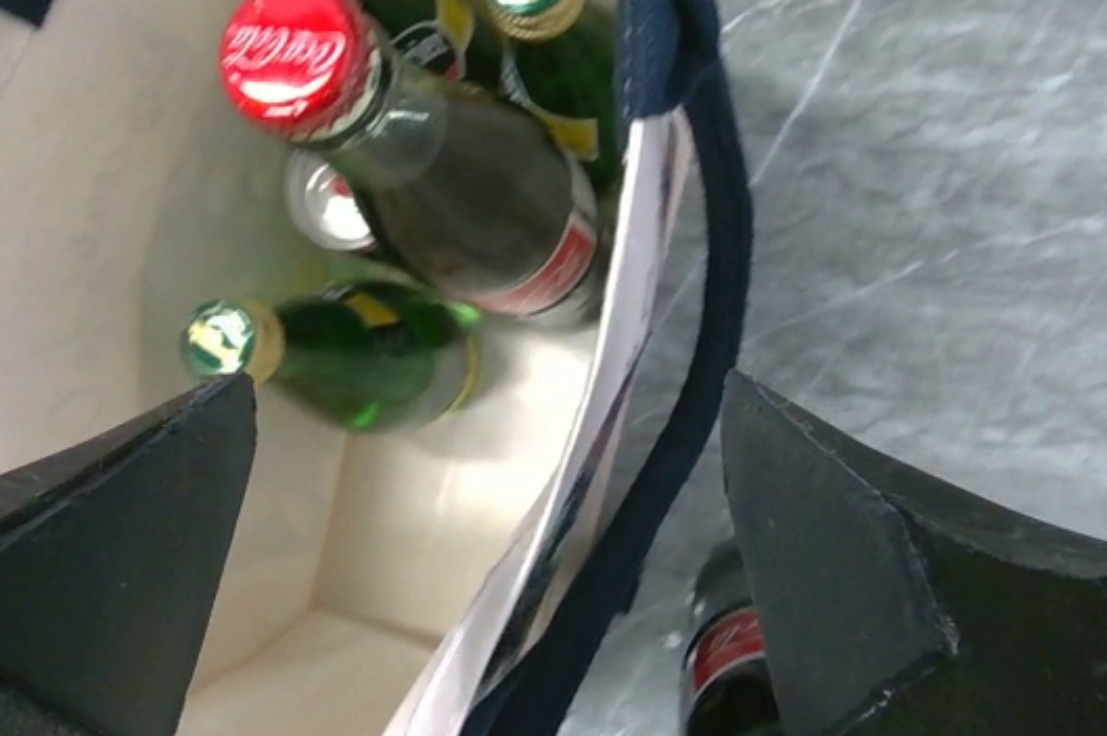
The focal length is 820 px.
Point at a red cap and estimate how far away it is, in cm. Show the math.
Pixel: (294, 59)
Endpoints: (241, 111), (350, 1)
Apparent size = sqrt((350 - 241)^2 + (111 - 1)^2) = 155 px
Physical size ≈ 2.6 cm
Depth = focal length * physical size / apparent size = 820 * 2.6 / 155 = 13.8 cm
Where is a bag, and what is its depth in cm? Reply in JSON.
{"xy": [61, 185], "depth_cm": 24.1}
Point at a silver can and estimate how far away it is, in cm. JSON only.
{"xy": [321, 205], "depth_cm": 30.1}
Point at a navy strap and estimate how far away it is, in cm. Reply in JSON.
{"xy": [670, 67], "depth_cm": 15.2}
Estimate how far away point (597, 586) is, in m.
0.26
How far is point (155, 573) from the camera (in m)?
0.11
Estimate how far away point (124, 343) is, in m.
0.28
